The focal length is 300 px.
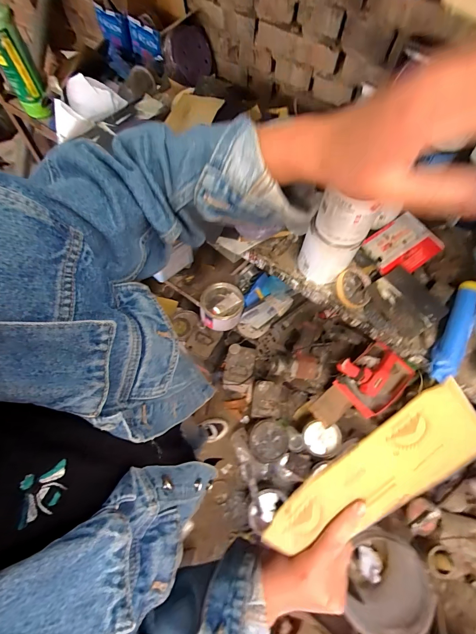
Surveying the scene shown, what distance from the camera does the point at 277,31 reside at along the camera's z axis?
0.796m

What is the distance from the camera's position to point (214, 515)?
1.303 metres

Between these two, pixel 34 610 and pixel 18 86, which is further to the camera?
pixel 18 86

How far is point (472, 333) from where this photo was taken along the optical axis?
0.613 metres

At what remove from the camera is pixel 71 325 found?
226 millimetres

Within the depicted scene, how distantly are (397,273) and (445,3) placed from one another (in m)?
0.512

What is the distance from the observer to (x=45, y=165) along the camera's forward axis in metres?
0.315

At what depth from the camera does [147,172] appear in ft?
1.062

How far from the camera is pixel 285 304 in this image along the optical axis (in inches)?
43.44

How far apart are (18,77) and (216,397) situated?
1306 millimetres

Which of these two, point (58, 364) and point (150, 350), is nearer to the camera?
point (58, 364)

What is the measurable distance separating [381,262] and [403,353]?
21.1 centimetres

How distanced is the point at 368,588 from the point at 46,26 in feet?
8.131

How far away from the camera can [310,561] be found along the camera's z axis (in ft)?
0.962

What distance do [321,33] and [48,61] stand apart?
1.225m

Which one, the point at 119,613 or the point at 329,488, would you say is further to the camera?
the point at 329,488

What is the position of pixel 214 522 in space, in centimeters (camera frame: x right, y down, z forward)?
(-10.2, 88.2, 129.1)

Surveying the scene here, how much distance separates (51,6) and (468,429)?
66.06 inches

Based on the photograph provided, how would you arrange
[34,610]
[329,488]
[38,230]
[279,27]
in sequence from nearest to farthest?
[34,610] < [38,230] < [329,488] < [279,27]

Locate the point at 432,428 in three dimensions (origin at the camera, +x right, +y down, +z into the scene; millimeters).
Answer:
(188, 107, 290)

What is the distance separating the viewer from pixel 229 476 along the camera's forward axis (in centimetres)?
135.6

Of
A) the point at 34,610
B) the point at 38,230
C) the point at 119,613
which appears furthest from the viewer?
the point at 38,230

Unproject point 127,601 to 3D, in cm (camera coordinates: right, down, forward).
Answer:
(-7.5, 19.2, 20.3)
